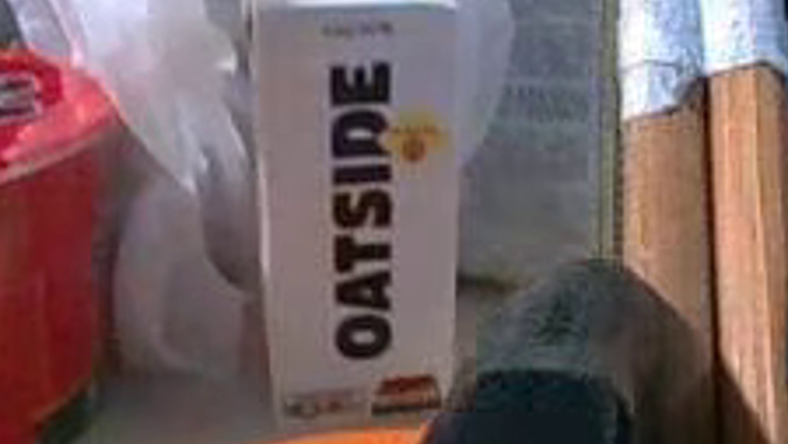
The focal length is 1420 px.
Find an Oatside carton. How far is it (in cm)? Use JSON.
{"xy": [351, 190], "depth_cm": 33.3}
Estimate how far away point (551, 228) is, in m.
0.412
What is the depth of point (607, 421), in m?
0.072
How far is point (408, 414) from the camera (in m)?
0.370
